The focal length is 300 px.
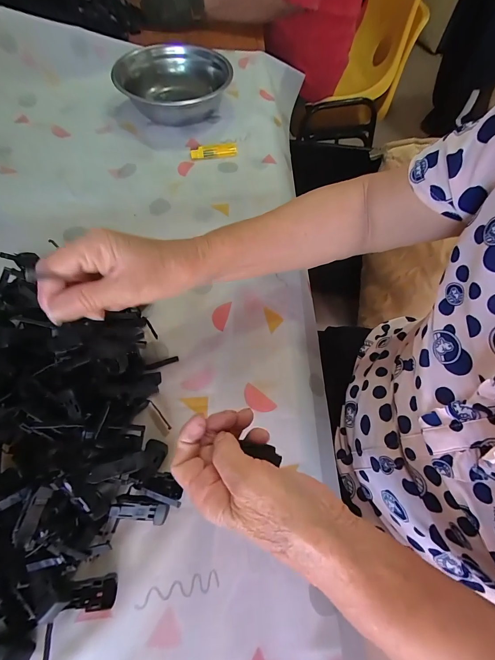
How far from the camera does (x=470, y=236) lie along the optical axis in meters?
0.228

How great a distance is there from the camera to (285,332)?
36.1 centimetres

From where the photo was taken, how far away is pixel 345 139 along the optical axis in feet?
3.265

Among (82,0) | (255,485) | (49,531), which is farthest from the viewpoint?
(82,0)

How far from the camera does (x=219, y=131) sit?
0.520 m

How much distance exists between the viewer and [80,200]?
0.441 m

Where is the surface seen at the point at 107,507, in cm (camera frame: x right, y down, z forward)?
(-11.5, 14.5, 24.8)

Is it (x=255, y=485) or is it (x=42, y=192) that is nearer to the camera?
(x=255, y=485)

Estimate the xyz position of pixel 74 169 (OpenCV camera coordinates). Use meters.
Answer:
(-0.278, -0.259, 0.477)

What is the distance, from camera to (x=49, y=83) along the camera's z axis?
1.815 feet

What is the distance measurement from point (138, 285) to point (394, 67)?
3.602 feet

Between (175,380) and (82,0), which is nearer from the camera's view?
(175,380)

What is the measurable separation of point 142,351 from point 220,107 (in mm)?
492

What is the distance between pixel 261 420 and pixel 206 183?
362 millimetres

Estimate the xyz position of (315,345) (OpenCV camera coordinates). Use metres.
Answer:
(0.091, 0.020, 0.393)

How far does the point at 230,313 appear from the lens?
0.366 m

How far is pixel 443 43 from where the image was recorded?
1172 mm

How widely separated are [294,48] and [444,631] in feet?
3.420

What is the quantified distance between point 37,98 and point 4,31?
109mm

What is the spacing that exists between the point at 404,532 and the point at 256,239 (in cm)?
33.8

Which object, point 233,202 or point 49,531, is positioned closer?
point 49,531

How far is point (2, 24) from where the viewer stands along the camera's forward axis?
1.695ft

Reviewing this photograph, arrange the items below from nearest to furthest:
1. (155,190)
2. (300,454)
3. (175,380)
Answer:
(300,454) < (175,380) < (155,190)
